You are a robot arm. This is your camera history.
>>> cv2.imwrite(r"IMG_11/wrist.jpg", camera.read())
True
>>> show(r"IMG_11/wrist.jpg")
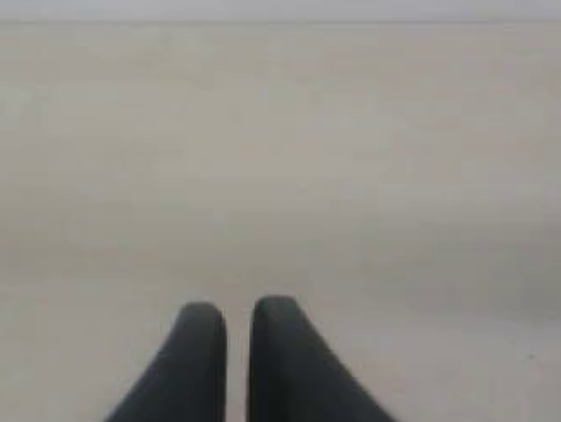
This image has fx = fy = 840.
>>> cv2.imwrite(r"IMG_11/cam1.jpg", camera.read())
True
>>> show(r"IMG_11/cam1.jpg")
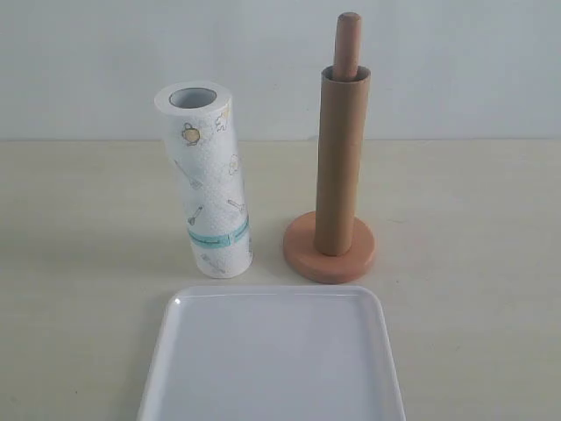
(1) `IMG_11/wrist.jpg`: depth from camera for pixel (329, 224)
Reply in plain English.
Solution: 0.454 meters from the camera.
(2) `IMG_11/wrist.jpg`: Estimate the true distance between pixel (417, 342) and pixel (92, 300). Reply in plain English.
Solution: About 0.152 meters.
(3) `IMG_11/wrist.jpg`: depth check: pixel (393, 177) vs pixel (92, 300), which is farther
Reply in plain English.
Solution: Pixel (393, 177).
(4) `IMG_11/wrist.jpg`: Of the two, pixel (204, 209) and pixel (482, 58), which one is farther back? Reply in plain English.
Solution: It would be pixel (482, 58).
